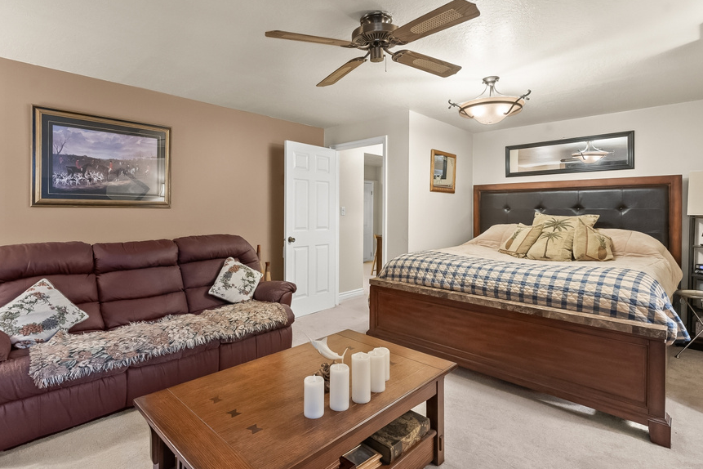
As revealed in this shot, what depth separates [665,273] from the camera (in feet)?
9.86

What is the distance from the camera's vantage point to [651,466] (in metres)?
1.89

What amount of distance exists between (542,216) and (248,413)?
12.1 feet

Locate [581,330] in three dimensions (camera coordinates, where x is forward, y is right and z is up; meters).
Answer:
(2.33, 1.40, -0.58)

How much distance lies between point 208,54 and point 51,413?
2.41 metres

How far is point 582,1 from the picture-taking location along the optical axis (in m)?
1.96

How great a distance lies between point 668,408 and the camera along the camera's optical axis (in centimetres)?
246

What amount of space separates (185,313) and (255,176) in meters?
1.84

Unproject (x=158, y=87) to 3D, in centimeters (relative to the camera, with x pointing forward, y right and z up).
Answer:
(326, -176, 134)

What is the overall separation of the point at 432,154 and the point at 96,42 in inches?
131

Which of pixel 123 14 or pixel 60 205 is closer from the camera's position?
pixel 123 14

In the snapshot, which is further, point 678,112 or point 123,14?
point 678,112

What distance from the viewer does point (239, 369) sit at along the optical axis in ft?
6.03

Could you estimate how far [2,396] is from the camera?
5.99ft

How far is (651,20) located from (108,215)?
13.6ft

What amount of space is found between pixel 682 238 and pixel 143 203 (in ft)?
17.1

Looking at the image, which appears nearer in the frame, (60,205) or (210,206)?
(60,205)

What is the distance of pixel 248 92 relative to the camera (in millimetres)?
3398

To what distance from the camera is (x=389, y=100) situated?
12.0 feet

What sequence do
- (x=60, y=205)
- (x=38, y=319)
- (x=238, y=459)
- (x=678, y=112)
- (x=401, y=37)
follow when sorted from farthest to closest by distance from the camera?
(x=678, y=112) > (x=60, y=205) > (x=38, y=319) > (x=401, y=37) > (x=238, y=459)

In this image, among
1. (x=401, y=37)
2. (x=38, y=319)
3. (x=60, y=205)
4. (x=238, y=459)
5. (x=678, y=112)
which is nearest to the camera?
(x=238, y=459)

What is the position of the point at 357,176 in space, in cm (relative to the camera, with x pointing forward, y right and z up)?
(551, 8, 87)

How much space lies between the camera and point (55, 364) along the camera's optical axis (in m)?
1.95
